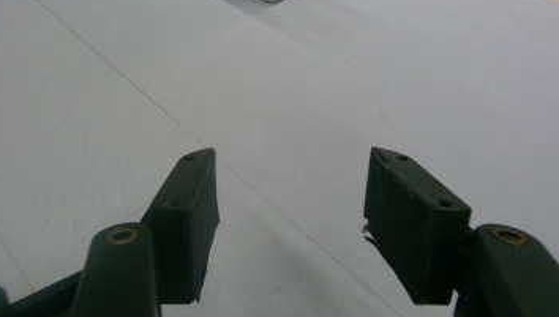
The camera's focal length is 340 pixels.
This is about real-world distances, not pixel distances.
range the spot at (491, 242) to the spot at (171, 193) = 6.6 cm
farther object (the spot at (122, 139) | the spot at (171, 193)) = the spot at (122, 139)
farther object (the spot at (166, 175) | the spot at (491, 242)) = the spot at (166, 175)
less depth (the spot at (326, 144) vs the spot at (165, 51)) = the spot at (326, 144)
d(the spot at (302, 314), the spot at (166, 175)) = 8.7 cm
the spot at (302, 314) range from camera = 13.3 cm
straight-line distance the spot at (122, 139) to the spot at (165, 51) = 7.2 cm
